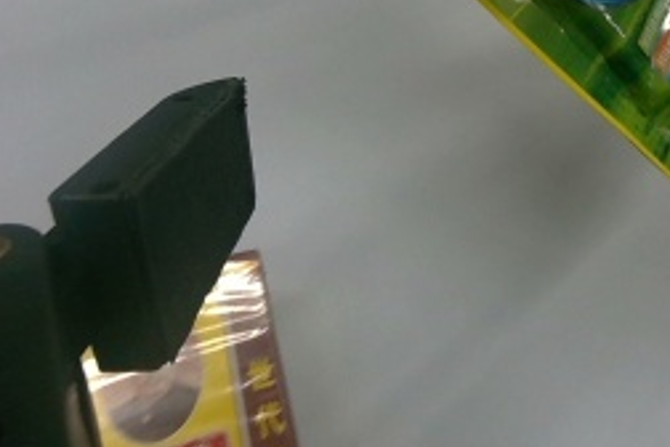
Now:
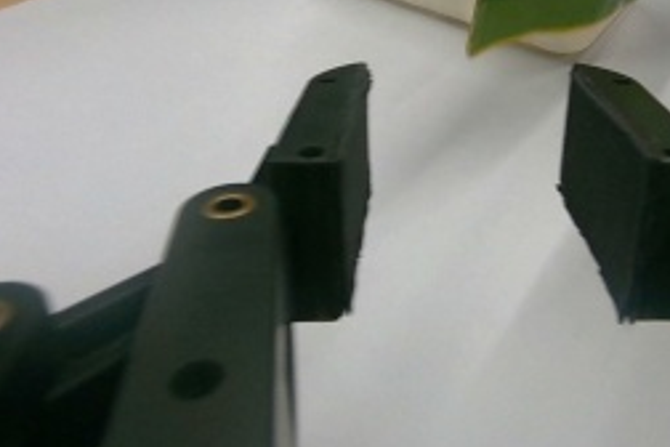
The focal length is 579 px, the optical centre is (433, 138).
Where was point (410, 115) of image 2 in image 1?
hidden
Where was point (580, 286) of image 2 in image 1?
out of view
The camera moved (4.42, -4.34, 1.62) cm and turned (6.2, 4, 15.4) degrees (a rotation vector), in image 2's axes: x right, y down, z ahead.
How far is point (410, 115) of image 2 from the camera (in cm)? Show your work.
Match in image 1: hidden, so can't triangulate
Depth ≈ 32.2 cm
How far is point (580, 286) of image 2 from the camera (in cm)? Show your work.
Match in image 1: out of view, so can't triangulate
Depth ≈ 24.0 cm
